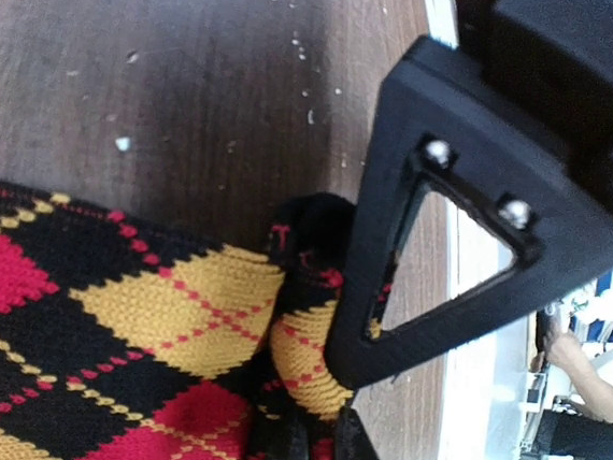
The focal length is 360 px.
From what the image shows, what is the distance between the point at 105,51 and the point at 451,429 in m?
0.29

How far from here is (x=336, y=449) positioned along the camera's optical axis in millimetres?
71

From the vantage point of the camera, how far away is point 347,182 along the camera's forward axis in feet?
0.46

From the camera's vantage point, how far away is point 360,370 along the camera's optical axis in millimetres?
87

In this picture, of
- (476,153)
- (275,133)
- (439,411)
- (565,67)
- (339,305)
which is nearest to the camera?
(565,67)

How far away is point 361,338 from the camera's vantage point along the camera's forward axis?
3.46 inches

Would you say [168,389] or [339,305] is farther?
[339,305]

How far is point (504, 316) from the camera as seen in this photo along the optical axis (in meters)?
0.07

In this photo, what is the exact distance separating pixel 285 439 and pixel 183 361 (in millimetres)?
30

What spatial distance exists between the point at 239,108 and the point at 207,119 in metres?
0.01

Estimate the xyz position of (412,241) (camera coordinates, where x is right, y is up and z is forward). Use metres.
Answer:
(0.054, -0.006, 0.179)

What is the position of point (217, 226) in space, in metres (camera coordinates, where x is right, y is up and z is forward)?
(-0.023, 0.001, 0.093)

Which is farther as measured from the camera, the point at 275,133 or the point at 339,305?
the point at 275,133

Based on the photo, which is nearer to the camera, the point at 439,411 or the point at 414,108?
the point at 414,108

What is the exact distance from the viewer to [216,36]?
0.09m

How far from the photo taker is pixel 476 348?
26.7 cm

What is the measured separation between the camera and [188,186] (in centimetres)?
8.7

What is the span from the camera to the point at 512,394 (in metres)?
0.42

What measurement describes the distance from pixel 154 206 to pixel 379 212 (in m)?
0.05

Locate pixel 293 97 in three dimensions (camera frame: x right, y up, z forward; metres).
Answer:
(-0.005, 0.045, 0.117)

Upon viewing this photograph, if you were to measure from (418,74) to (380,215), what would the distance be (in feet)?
0.11

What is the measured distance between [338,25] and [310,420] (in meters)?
0.15

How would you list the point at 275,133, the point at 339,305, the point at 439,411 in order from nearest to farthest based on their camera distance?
the point at 339,305 < the point at 275,133 < the point at 439,411
